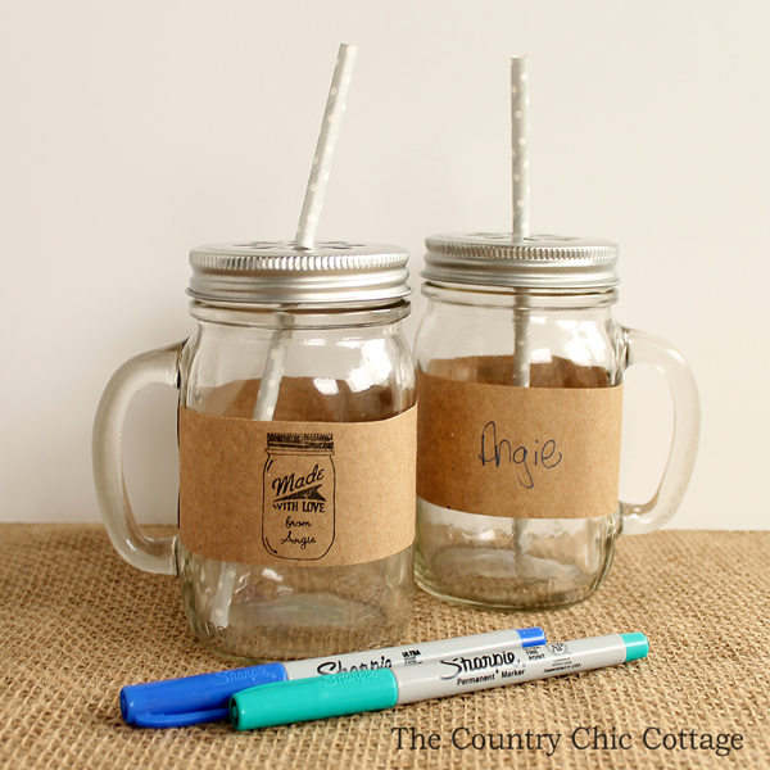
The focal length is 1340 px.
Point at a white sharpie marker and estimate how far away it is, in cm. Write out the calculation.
Location: (426, 680)
Edge pixels: (230, 711), (646, 646)
Apparent span = √((646 - 230)² + (711 - 646)²) = 421 px
Actual span ≈ 12.9 cm
Distance from the camera = focal length × actual span / apparent span = 1340 × 12.9 / 421 = 41.1 cm
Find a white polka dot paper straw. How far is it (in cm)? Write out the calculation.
Location: (303, 239)
Edge pixels: (216, 624), (344, 44)
Apparent span = √((344 - 216)² + (624 - 44)²) = 594 px
Actual span ≈ 19.3 cm
Distance from the camera = focal length × actual span / apparent span = 1340 × 19.3 / 594 = 43.5 cm
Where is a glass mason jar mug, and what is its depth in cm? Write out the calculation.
Location: (282, 451)
Edge pixels: (275, 658), (290, 247)
Apparent span = √((290 - 275)² + (658 - 247)²) = 411 px
Actual span ≈ 13.4 cm
Distance from the camera = focal length × actual span / apparent span = 1340 × 13.4 / 411 = 43.7 cm
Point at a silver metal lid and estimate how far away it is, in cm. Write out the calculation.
Location: (298, 272)
Edge pixels: (193, 272), (408, 275)
Apparent span = √((408 - 193)² + (275 - 272)²) = 215 px
Actual span ≈ 6.7 cm
Distance from the camera = focal length × actual span / apparent span = 1340 × 6.7 / 215 = 41.8 cm
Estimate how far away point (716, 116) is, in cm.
54.3
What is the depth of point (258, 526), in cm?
42.6
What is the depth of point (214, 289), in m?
0.424
